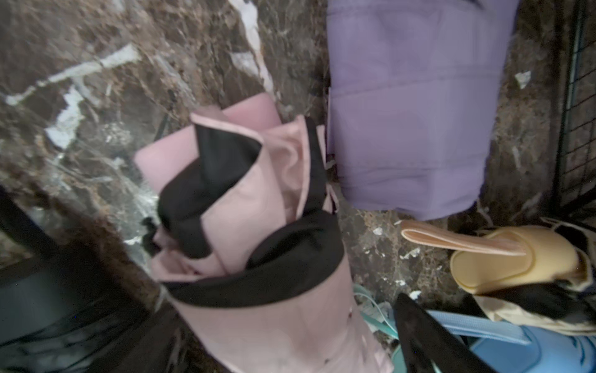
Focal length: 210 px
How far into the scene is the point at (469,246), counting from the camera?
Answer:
About 11.3cm.
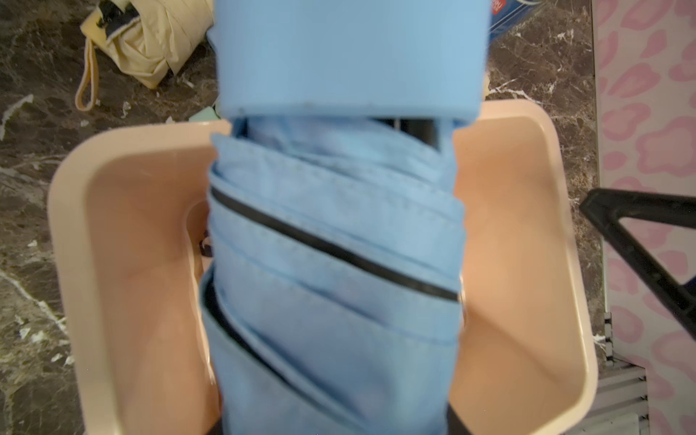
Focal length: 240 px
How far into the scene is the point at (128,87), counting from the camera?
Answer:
About 22.9cm.
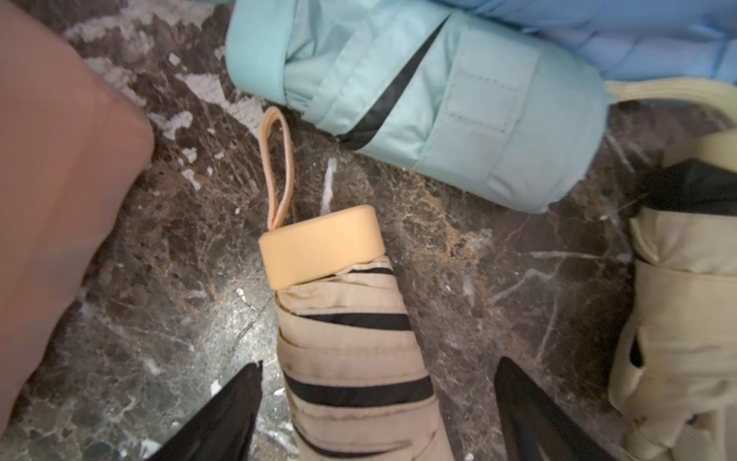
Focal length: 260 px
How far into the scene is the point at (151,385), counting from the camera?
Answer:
About 13.1cm.
